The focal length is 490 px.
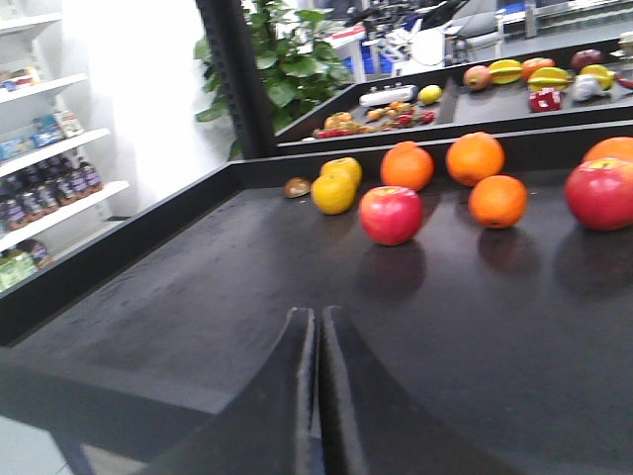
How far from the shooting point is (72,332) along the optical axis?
742 mm

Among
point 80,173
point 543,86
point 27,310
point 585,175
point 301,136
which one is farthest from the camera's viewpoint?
point 80,173

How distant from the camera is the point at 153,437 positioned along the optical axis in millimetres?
489

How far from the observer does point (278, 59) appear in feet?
8.537

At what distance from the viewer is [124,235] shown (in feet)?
3.101

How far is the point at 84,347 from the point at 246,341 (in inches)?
9.87

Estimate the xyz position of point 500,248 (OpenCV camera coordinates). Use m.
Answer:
(0.257, 0.037, 0.677)

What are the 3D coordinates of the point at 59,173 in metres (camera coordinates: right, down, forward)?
(-1.323, -0.252, 2.572)

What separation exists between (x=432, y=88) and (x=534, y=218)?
2.991 ft

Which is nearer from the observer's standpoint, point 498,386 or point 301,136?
point 498,386

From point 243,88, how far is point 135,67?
1711 millimetres

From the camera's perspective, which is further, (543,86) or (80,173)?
(80,173)

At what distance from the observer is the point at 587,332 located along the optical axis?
49.0cm

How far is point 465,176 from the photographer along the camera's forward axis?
33.95 inches

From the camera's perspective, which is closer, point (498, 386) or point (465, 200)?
point (498, 386)

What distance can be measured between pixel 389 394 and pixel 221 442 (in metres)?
0.029

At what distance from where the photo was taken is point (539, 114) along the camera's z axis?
38.14 inches

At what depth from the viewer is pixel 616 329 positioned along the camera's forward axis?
19.09 inches

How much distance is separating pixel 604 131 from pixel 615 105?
0.130m

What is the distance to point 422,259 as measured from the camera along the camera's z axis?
70.0 cm

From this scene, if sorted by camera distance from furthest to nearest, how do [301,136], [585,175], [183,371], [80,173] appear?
[80,173], [301,136], [585,175], [183,371]

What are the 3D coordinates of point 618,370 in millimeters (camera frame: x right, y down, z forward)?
(270, 132, 437)

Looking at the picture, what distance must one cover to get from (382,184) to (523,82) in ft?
2.589
